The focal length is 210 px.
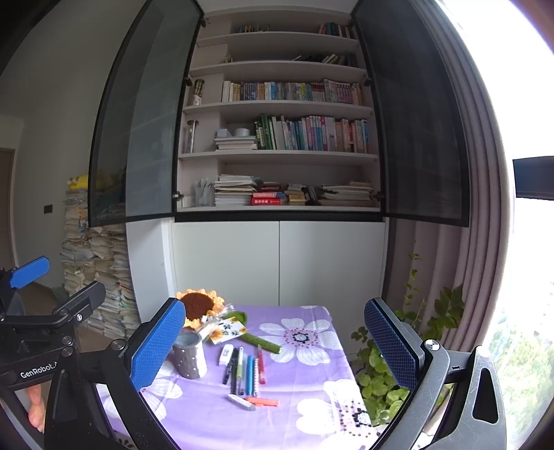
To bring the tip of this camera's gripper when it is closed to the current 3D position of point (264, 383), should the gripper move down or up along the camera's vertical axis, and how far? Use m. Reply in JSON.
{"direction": "down", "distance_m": 0.282}

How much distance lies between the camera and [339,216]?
958mm

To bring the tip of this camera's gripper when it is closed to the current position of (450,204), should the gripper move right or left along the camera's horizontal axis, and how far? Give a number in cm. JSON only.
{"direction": "right", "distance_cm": 56.4}

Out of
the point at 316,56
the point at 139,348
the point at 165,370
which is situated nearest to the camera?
the point at 139,348

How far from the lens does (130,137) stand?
22.78 inches

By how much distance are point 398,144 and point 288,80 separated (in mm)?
741

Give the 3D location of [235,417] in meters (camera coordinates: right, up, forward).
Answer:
(-0.074, -0.336, 0.285)

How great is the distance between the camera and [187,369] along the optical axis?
372 mm

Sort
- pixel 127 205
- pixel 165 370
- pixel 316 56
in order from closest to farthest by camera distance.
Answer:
pixel 165 370 → pixel 127 205 → pixel 316 56

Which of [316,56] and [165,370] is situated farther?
[316,56]

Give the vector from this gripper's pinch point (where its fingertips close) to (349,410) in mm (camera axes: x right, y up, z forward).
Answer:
(141, -296, 162)

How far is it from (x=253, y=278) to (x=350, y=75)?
1.249 meters

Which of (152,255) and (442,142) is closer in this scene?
(442,142)

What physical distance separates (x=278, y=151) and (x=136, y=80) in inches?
28.08

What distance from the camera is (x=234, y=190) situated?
978 millimetres

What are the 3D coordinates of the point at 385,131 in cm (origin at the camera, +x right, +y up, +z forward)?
(55.1, 52.9, 87.5)

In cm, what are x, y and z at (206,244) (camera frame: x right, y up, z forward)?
(-31.7, -3.6, 95.4)

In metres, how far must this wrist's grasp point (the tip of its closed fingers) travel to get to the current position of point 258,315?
0.629

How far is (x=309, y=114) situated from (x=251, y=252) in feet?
2.584

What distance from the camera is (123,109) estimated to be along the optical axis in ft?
1.655

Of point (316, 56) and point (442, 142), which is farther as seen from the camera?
point (316, 56)

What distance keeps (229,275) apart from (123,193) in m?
0.593

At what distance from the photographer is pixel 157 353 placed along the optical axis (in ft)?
0.249

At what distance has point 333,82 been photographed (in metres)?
0.976

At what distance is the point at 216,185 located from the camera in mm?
975

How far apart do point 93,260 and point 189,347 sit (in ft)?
3.949

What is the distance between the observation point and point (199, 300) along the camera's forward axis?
638 millimetres
